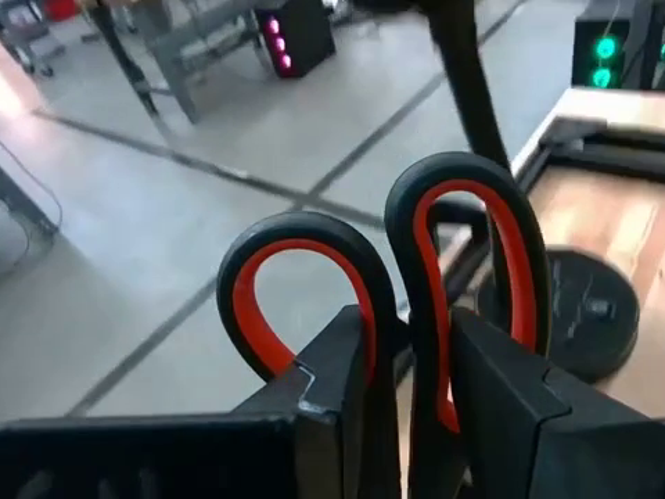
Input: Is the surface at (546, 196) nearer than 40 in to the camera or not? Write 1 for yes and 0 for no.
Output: 1
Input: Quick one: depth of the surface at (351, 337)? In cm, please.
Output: Approx. 8.5 cm.
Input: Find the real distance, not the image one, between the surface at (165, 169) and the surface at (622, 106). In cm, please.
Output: Approx. 271.4 cm.
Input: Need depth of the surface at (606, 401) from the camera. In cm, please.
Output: Approx. 5.9 cm.
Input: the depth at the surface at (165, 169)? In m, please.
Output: Approx. 2.854 m.
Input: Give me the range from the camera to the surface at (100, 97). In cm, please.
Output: Approx. 418.0 cm.
